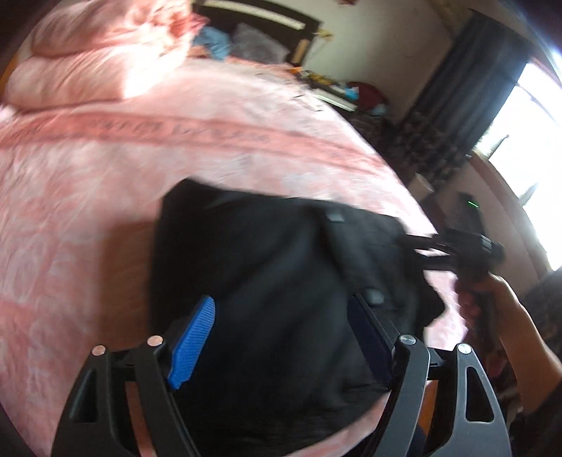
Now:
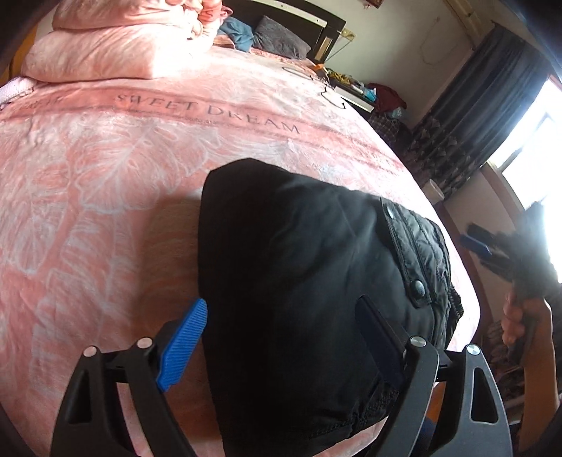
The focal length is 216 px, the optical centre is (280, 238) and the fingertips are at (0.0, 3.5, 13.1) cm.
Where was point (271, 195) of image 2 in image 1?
[201, 215]
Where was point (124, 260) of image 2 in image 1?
[97, 287]
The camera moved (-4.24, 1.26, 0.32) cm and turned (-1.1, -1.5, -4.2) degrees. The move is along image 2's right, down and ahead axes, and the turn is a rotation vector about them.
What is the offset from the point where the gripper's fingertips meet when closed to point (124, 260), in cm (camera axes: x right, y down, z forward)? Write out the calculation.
In image 1: (97, 287)
Lens distortion: too large to triangulate
Estimated depth ≈ 15.8 cm
Right of the camera ≈ -14.1 cm
Down from the camera ≈ 2.0 cm
From the fingertips = (right, down, depth) - fingertips = (-14.1, 2.0, 15.8) - (0.0, 3.5, 13.1) = (-14.1, -1.5, 2.7) cm
Would the fingertips close on that exact spot? no
